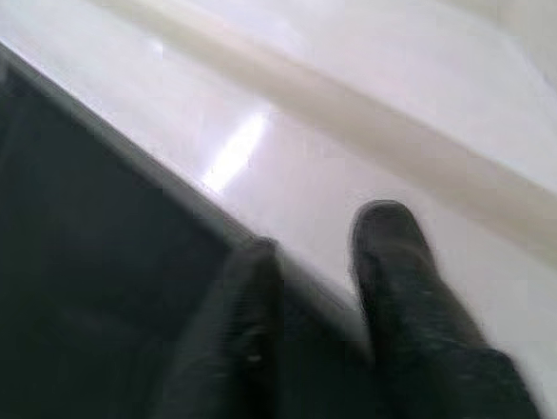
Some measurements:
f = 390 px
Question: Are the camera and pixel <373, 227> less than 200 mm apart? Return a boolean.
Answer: True

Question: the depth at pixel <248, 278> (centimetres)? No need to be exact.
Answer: Maybe 7 cm.

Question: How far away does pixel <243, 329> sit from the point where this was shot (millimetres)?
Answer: Roughly 64 mm.

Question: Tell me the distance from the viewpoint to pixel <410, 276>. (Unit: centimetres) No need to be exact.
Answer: 7 cm or so.

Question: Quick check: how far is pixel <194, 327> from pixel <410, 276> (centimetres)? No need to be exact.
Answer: About 4 cm apart.

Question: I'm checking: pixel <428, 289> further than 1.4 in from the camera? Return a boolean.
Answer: True

